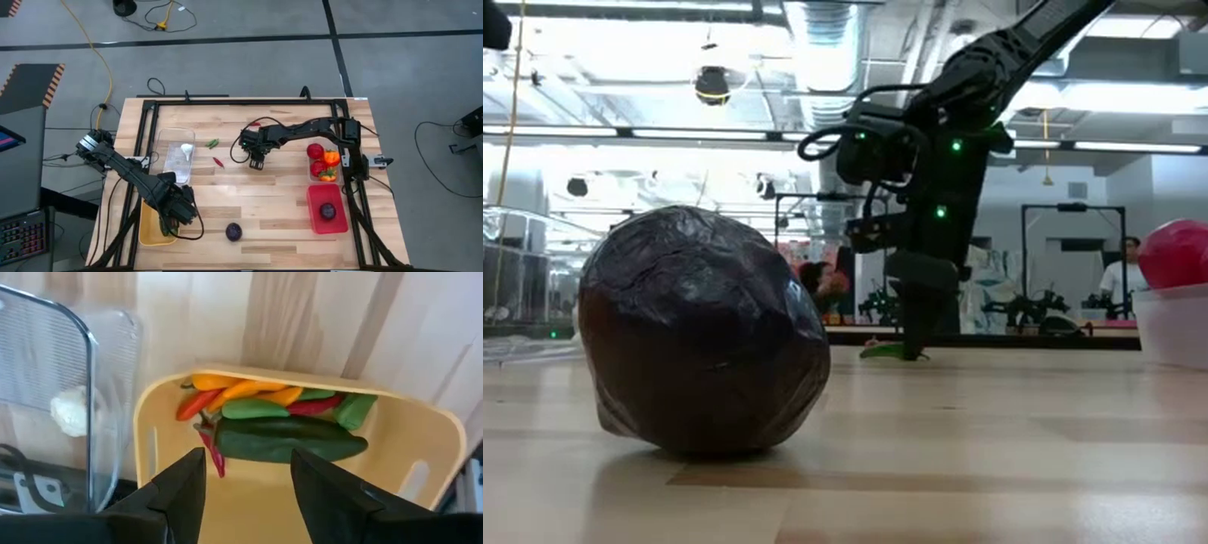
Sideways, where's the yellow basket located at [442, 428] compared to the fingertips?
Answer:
12.3 cm to the right or so.
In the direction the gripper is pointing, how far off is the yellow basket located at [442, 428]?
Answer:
The yellow basket located at [442, 428]: 5.2 cm.
